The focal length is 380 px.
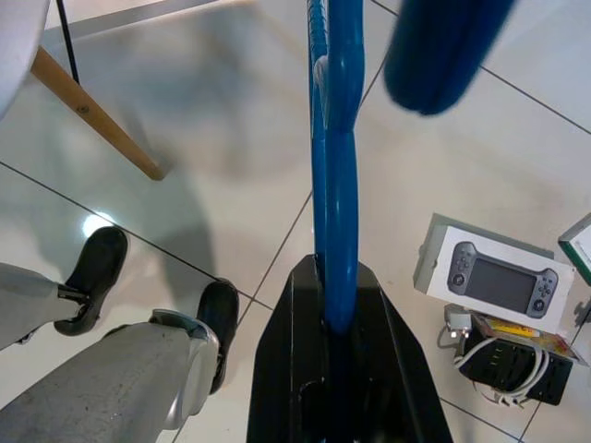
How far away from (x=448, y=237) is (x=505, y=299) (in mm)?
137

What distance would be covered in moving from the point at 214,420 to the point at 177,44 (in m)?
0.63

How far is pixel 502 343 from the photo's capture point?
608 mm

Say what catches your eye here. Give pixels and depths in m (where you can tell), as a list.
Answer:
- blue hanger (332,166)
- tiled floor (212,138): 0.624 m

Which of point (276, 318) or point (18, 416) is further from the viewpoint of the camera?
point (18, 416)

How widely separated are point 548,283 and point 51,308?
0.74 m

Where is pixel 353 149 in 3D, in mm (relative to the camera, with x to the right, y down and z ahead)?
(10, -12, 67)

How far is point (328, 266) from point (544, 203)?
73.9 cm

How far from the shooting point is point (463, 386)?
65.0cm

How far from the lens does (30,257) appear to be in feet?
2.00

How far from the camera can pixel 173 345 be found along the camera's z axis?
1.002 ft

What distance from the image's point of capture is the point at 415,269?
2.114 ft

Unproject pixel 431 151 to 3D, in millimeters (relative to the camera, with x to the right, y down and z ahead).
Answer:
(230, -110, 651)

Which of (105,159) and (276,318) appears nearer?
(276,318)

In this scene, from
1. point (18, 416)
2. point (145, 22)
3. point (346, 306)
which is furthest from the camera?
point (145, 22)

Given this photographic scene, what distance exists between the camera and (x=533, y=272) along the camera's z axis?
2.020ft

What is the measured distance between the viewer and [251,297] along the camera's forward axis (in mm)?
643

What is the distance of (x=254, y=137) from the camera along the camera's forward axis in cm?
62.8
